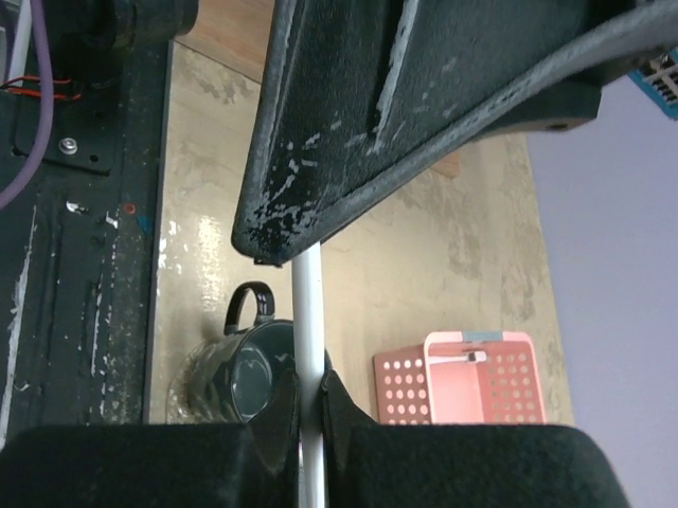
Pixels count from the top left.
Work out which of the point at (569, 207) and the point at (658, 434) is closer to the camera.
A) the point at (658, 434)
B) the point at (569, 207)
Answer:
A)
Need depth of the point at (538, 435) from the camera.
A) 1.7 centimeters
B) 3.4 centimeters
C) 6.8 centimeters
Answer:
B)
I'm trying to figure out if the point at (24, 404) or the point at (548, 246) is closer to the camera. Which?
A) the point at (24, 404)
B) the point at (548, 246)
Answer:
A)
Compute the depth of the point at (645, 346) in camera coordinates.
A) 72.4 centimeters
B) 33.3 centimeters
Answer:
A)
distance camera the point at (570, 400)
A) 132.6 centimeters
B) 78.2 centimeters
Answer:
B)
